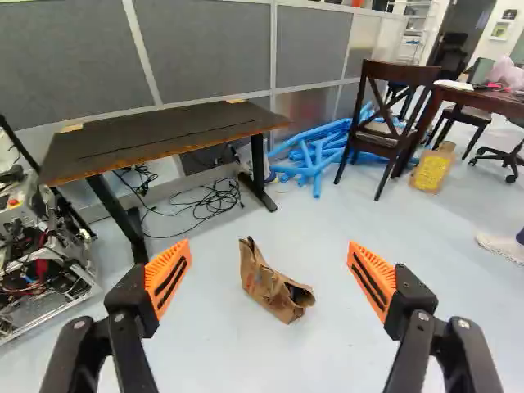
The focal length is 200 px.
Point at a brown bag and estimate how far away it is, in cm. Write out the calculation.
Pixel: (263, 286)
Endpoints: (240, 258), (305, 312)
Size in pixels = sqrt((305 - 240)^2 + (312 - 258)^2) = 85 px
Actual size ≈ 37.6 cm
Distance from the camera = focal length * actual size / size in pixels = 200 * 37.6 / 85 = 88.5 cm
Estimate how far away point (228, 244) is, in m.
1.254
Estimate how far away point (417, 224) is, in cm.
138.1
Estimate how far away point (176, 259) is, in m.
0.150
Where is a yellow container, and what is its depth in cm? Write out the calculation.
Pixel: (432, 171)
Endpoints: (420, 158), (448, 173)
Size in pixels = sqrt((448 - 420)^2 + (173 - 158)^2) = 32 px
Actual size ≈ 24.0 cm
Distance from the camera = focal length * actual size / size in pixels = 200 * 24.0 / 32 = 150.0 cm
